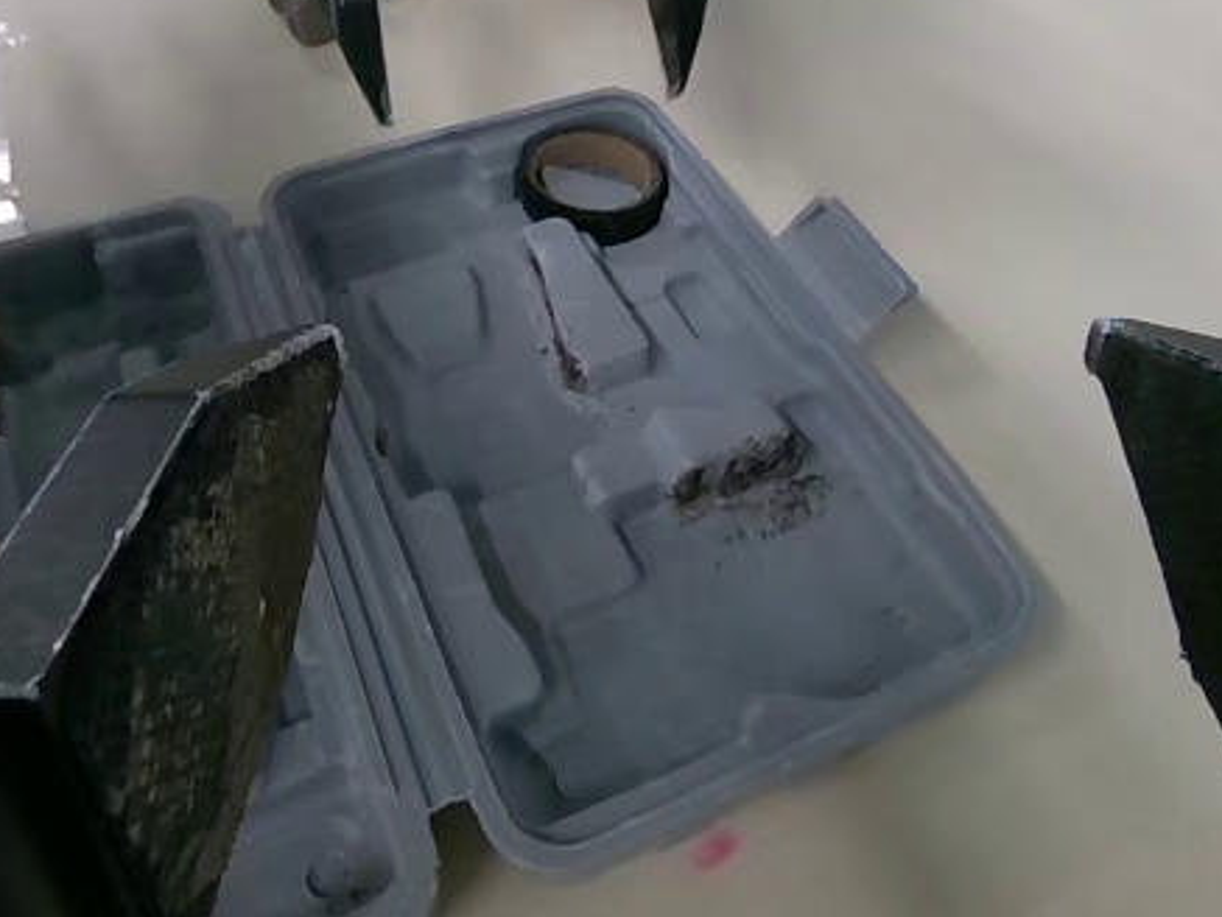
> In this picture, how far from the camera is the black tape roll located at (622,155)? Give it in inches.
Its depth is about 12.4 in.
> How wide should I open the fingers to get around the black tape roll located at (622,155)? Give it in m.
0.043 m, roughly.
